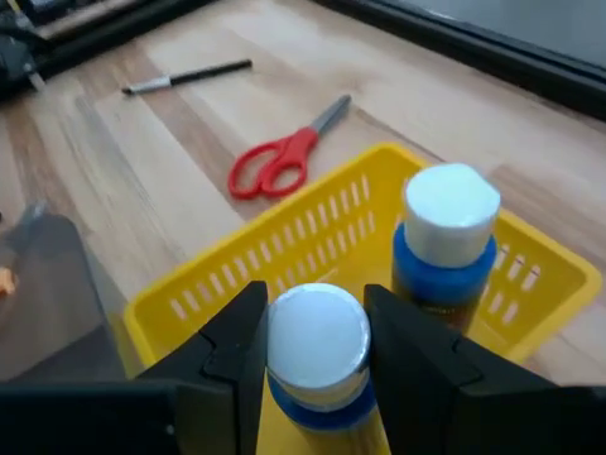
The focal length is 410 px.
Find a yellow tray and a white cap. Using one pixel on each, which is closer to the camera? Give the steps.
Yellow tray: at (318, 239), depth ≈ 22.3 cm
White cap: at (452, 200), depth ≈ 12.3 cm
Compare the depths: 12.3 < 22.3
Closer to the camera: white cap
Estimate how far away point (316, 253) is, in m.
0.23
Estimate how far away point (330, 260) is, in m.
0.23
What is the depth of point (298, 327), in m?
0.10
